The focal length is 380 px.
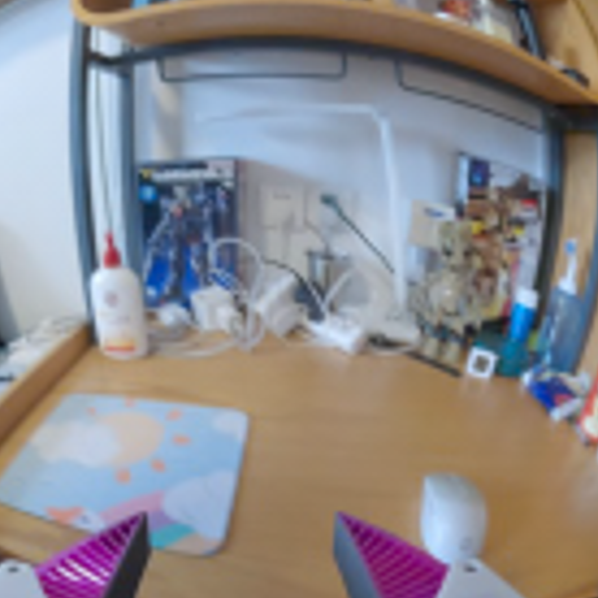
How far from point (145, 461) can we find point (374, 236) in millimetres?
581

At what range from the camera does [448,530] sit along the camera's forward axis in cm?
26.7

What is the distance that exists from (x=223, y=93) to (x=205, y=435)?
0.621 m

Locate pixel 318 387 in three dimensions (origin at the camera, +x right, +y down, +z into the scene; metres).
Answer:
(0.029, 0.121, 0.518)

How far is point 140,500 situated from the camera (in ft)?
0.987

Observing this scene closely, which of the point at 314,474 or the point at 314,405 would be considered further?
the point at 314,405

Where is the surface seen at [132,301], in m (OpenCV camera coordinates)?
(-0.242, -0.003, 0.521)

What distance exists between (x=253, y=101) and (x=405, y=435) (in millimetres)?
628

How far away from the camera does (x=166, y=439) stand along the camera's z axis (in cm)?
38.8

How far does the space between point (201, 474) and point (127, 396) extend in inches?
7.22

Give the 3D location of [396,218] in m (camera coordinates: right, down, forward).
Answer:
(0.179, -0.150, 0.668)

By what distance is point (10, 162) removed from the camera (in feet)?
2.278

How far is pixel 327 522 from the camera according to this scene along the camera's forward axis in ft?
0.997

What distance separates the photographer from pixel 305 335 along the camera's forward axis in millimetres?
663

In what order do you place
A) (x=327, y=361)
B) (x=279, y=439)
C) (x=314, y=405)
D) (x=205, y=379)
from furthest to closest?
(x=327, y=361)
(x=205, y=379)
(x=314, y=405)
(x=279, y=439)

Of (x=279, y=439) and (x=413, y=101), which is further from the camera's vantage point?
(x=413, y=101)

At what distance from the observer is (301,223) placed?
0.736m

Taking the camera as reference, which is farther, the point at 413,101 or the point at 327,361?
the point at 413,101

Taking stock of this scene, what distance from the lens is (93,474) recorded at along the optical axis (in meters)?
0.321

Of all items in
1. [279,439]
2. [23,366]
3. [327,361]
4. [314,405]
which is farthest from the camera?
[23,366]

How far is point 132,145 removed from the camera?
25.38 inches

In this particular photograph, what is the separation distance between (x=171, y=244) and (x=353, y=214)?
13.83 inches

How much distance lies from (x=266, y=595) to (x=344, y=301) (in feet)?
1.948
